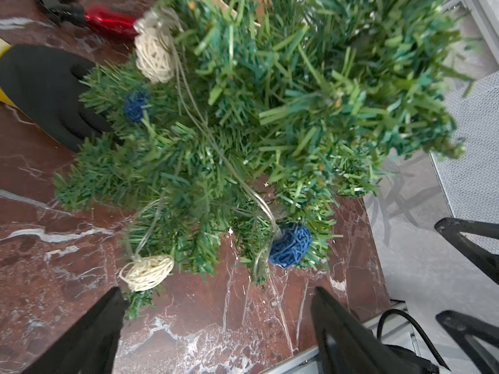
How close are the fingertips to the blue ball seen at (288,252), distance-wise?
Roughly 6.5 centimetres.
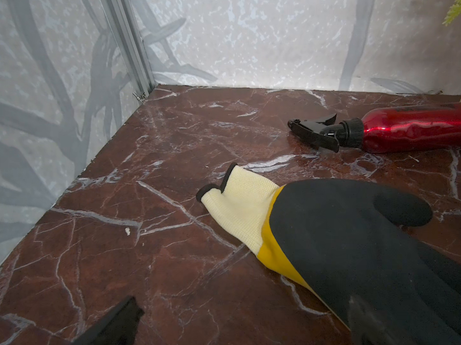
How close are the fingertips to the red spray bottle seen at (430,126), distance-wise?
Roughly 27.0 centimetres.
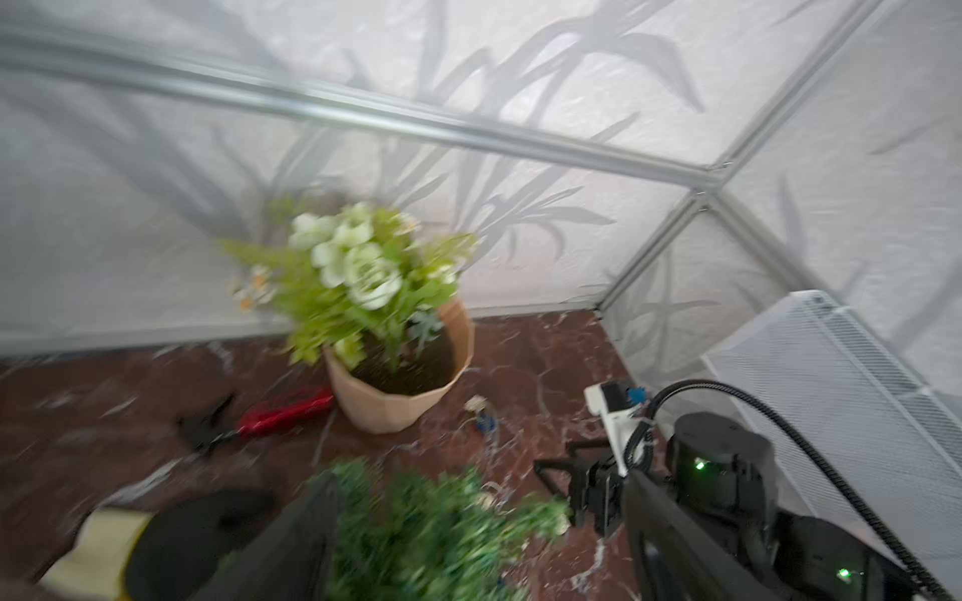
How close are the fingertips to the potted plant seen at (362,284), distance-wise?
Roughly 26.7 centimetres.
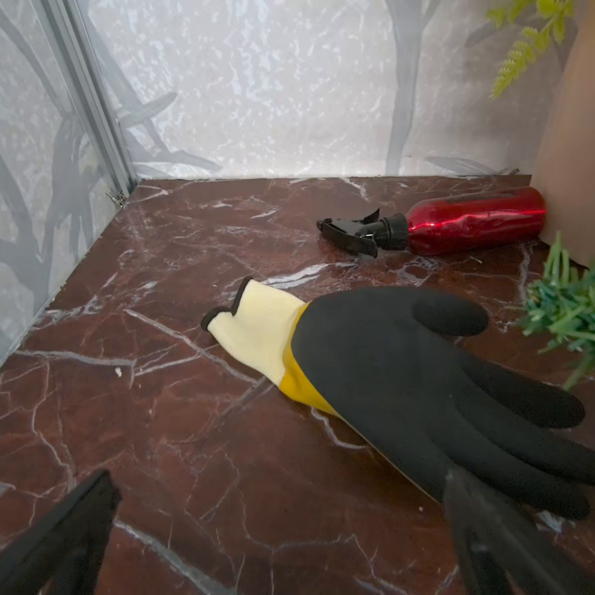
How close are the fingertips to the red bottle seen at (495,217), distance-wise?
Roughly 30.0 centimetres.
